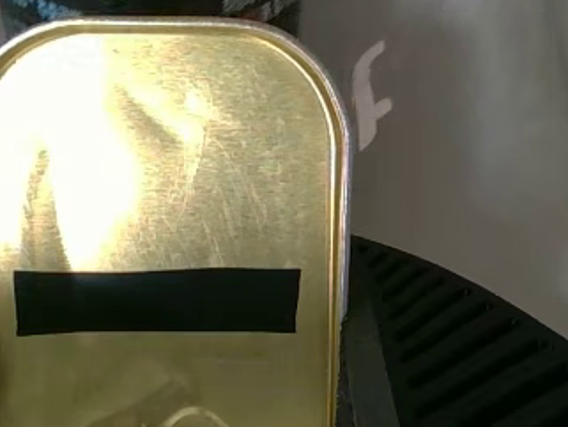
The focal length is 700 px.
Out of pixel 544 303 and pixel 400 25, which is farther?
pixel 400 25

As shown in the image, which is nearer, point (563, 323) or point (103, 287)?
point (103, 287)

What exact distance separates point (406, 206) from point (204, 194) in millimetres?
155

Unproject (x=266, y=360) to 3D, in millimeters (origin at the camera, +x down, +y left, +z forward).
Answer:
(21, 3, 100)

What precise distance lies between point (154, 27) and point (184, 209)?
26mm

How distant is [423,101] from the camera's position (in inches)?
10.09

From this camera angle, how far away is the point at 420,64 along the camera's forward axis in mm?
261

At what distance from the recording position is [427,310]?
0.098 meters

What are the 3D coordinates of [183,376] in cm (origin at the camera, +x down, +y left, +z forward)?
(2.3, 1.4, 9.9)

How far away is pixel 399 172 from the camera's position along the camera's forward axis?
9.78 inches

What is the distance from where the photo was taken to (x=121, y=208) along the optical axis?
0.096 m

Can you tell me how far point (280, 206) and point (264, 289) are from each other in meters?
0.012

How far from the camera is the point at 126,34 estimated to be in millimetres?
95

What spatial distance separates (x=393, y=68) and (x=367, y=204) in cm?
5.5

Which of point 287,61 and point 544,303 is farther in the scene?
point 544,303

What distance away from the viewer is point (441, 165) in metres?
0.247

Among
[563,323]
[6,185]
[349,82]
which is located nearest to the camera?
[6,185]

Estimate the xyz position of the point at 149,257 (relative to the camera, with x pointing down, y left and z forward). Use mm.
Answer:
(6, 19, 97)

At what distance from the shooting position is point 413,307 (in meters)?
0.099

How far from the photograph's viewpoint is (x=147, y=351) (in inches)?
3.85

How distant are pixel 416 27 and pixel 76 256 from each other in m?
0.203

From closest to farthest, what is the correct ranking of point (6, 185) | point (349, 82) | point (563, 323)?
1. point (6, 185)
2. point (563, 323)
3. point (349, 82)
